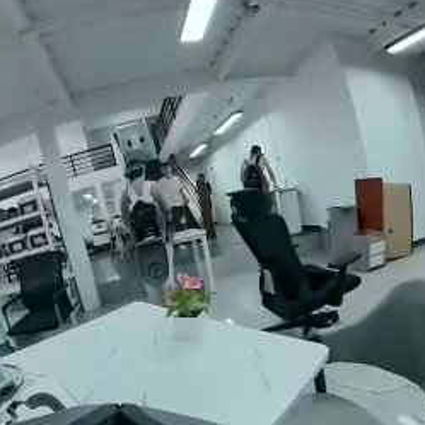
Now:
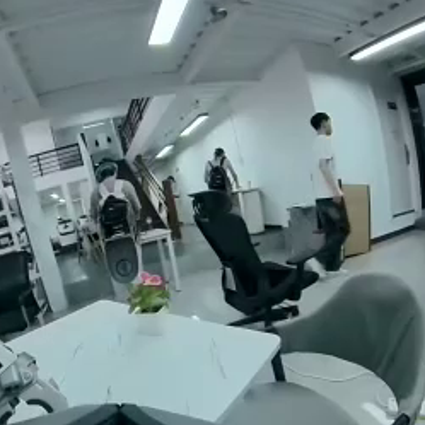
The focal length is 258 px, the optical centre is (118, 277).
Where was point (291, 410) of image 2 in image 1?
[331, 423]
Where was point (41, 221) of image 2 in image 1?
[75, 220]
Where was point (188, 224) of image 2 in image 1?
[224, 224]
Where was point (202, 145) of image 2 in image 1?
[236, 144]
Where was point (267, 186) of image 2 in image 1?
[304, 185]
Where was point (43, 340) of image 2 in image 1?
[74, 342]
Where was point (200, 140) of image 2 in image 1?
[235, 138]
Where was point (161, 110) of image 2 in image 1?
[194, 108]
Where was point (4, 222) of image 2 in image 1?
[38, 222]
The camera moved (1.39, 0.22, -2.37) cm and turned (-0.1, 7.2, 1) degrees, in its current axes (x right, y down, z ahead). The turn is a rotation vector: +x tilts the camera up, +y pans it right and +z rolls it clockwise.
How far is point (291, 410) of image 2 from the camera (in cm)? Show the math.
Same point in image 1: (331, 423)
Lens distortion: too large to triangulate
Depth by eye: about 64.8 cm
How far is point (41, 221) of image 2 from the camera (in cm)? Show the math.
Same point in image 1: (75, 220)
Lens distortion: small
Corrected for the turn = (75, 220) rotated by (0.1, -7.2, -1) degrees = (40, 219)
Disparity in y = 219 - 221 = -2 px, too small to triangulate
Depth by eye: about 339.7 cm
